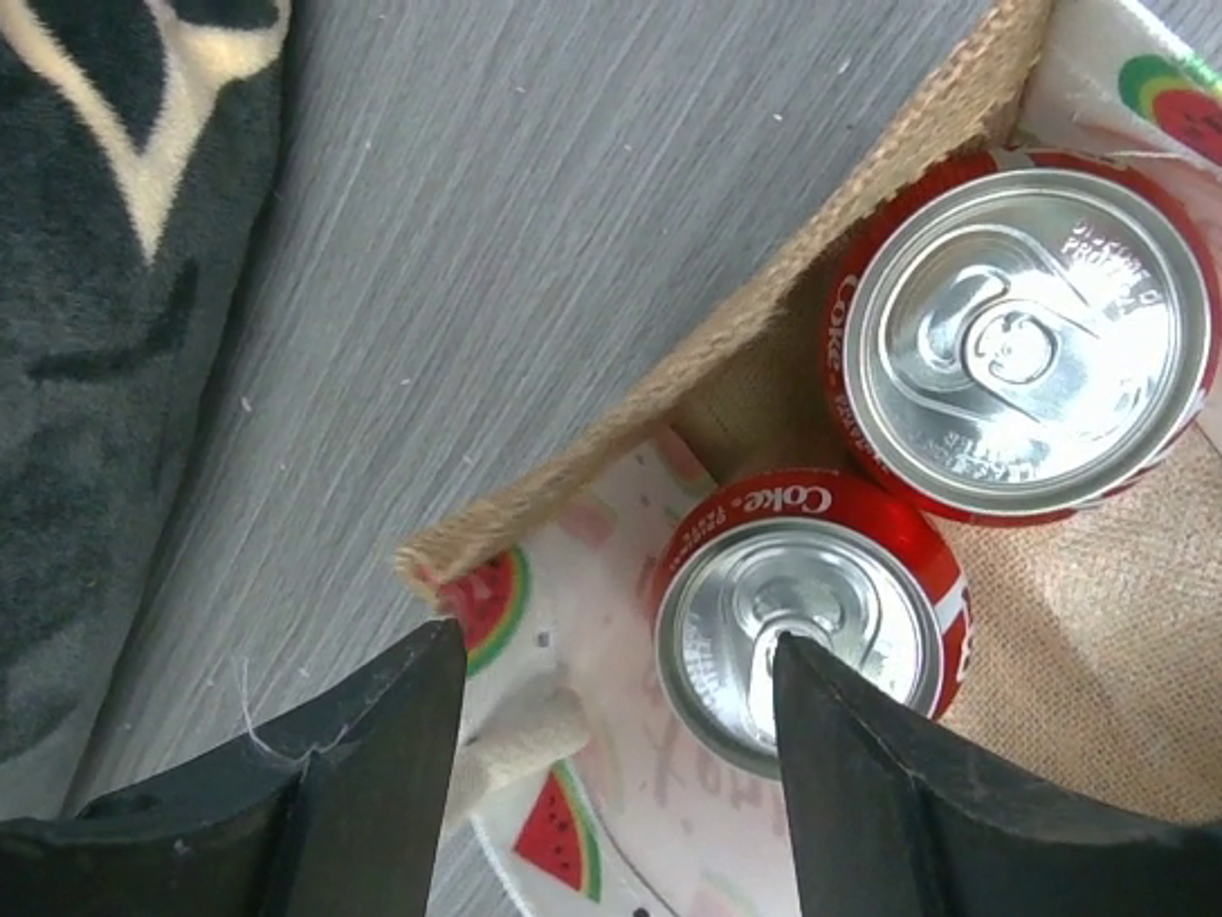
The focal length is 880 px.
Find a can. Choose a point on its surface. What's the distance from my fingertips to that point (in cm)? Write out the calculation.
Where the fingertips would meet: pixel (615, 644), depth ~ 14.9 cm
Can: pixel (1025, 315), depth ~ 13.6 cm
Forward = object depth - fingertip depth = 13.6 - 14.9 = -1.3 cm
Right of the fingertips ~ 6.4 cm
Down from the fingertips ~ -5.2 cm
Straight-line distance = sqrt(forward**2 + right**2 + down**2) = sqrt((-1.3)**2 + 6.4**2 + (-5.2)**2) = 8.3 cm
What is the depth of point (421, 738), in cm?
12.0
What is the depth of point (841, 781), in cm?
10.4
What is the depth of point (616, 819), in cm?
18.5
